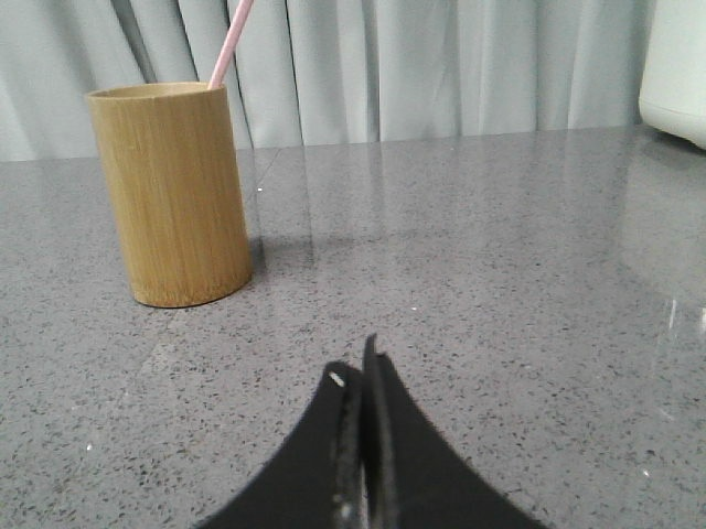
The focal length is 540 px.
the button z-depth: not found
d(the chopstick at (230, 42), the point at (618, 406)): 284 millimetres
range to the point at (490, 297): 336 millimetres
